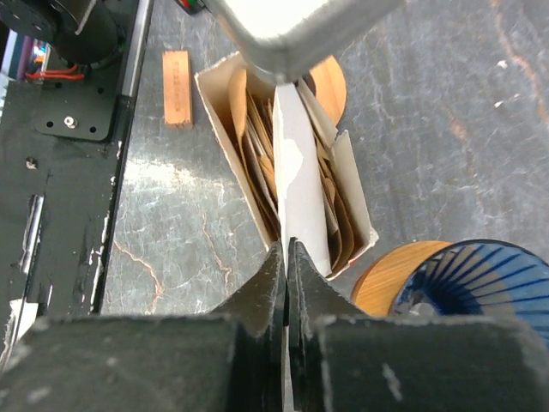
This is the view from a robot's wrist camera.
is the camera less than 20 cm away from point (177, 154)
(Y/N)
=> N
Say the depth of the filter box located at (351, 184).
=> About 22.4 cm
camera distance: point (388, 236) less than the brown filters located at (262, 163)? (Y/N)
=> N
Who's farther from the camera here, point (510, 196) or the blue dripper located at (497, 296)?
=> Point (510, 196)
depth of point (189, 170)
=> About 36.7 cm
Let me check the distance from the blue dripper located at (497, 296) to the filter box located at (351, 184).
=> About 10.1 cm
